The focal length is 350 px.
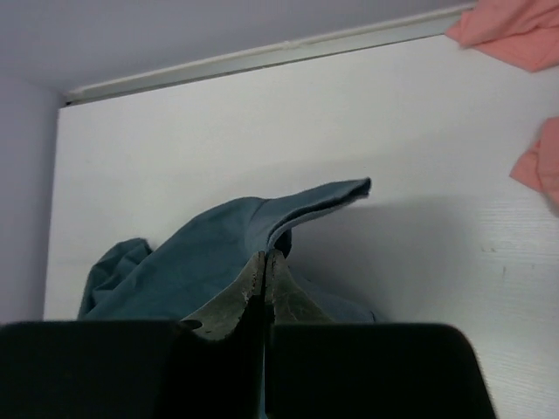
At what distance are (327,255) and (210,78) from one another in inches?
14.33

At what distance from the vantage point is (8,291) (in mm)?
754

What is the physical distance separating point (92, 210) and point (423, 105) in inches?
25.78

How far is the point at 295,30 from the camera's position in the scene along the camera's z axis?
19.67 inches

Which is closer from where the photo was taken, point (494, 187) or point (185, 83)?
point (494, 187)

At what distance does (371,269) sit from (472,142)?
0.192 meters

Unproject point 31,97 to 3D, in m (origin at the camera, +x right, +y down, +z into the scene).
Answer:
(-0.559, -0.257, 0.764)

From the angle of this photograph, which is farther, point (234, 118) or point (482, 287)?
point (234, 118)

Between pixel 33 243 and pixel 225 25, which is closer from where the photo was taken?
pixel 225 25

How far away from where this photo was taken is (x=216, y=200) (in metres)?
0.567

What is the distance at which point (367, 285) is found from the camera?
446mm

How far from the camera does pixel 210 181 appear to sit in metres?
0.575

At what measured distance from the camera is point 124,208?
0.672 metres

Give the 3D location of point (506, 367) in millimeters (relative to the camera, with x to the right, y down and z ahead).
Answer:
(244, 169, 370)

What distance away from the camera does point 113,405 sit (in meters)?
0.029

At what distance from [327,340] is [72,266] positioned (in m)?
0.846

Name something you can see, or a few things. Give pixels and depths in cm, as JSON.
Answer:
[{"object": "table", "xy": [218, 130], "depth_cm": 57.2}, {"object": "teal shirt", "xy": [210, 253], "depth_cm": 49.9}, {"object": "pink shirt", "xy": [507, 30], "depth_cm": 37.5}]

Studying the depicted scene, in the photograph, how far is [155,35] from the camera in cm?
53.0
